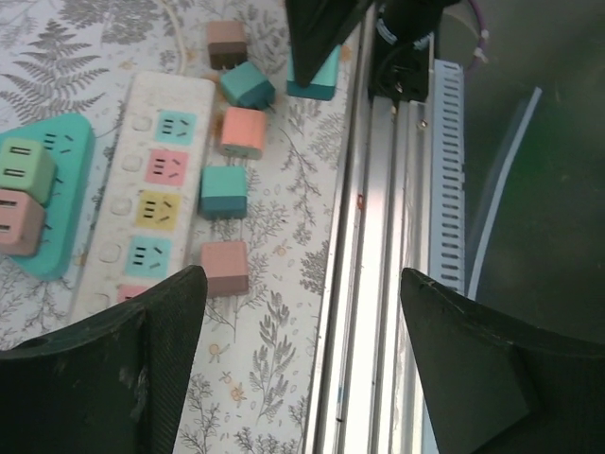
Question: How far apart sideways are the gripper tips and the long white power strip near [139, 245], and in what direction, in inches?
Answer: I'd say 5.4 inches left.

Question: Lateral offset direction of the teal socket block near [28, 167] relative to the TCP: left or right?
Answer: Left, I think.

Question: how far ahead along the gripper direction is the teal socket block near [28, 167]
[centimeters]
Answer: 12.4 centimeters in the pointing direction.

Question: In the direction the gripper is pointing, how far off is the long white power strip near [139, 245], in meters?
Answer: 0.106 meters ahead.

